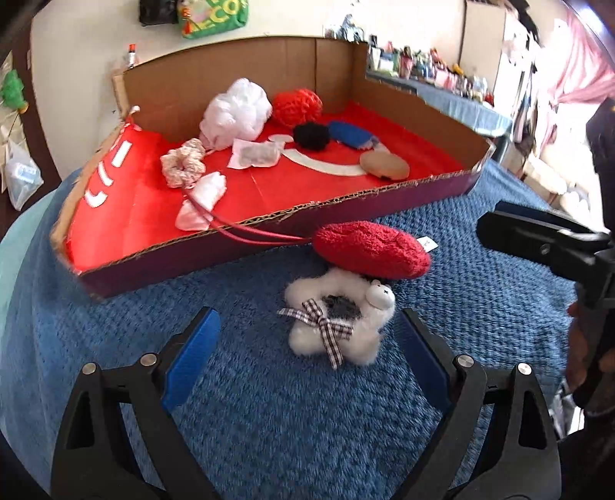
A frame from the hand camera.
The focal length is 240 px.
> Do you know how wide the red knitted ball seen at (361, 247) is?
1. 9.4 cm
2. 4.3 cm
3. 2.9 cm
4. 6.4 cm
3
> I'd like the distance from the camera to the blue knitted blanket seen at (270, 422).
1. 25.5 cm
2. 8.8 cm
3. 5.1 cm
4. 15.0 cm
2
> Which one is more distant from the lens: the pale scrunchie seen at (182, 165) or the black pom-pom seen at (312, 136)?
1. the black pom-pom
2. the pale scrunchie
1
